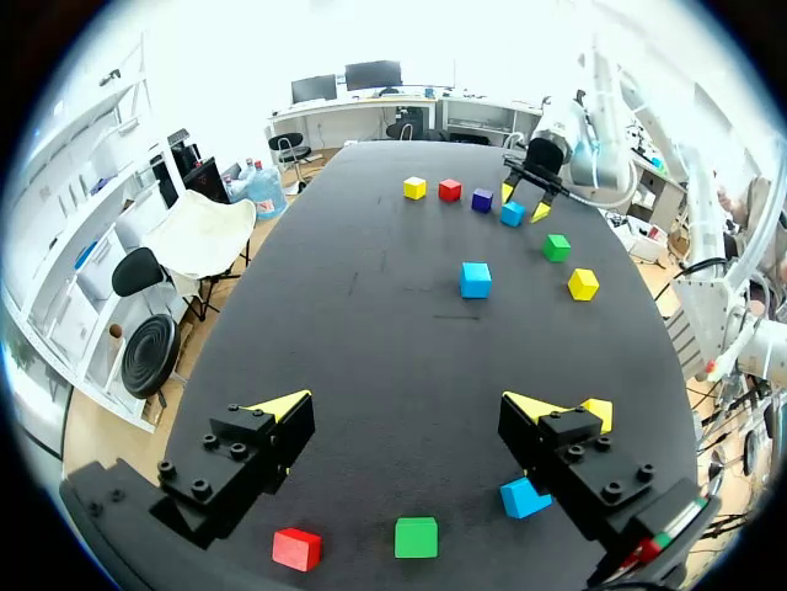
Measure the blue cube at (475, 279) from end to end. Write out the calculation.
True size ≈ 4.2 cm
Opposite edges: (475, 262), (475, 298)
Size in pixels = 298 - 262 = 36 px
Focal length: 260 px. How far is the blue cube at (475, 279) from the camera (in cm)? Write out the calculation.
Distance = focal length × true size / size in pixels = 260 × 4.2 / 36 = 30.3 cm
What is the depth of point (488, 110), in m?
2.15
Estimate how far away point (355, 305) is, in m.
0.30
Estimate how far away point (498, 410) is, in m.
0.22
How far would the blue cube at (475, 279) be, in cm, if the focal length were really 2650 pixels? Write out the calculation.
Distance = focal length × true size / size in pixels = 2650 × 4.2 / 36 = 309.2 cm
